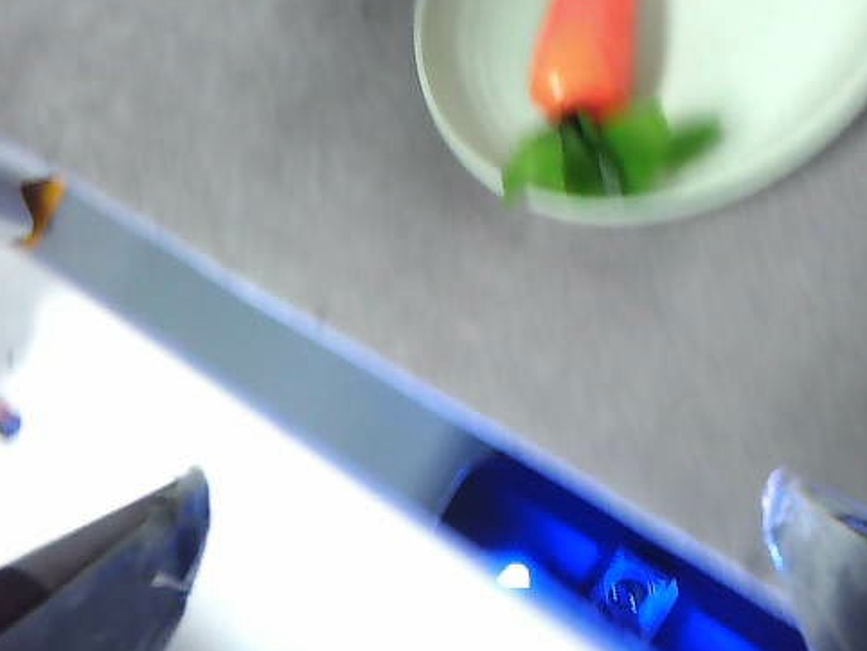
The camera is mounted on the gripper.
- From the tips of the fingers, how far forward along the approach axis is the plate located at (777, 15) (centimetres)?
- Approximately 22.4 cm.
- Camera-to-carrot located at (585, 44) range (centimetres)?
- Approximately 30.2 cm.
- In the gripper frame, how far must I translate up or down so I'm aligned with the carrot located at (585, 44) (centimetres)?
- Up 6.5 cm.
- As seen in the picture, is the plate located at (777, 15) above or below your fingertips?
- Above.
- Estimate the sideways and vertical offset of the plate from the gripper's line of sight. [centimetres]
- Right 11.0 cm / up 7.5 cm.
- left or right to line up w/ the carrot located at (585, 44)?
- Right.
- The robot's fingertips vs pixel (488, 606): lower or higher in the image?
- Higher.
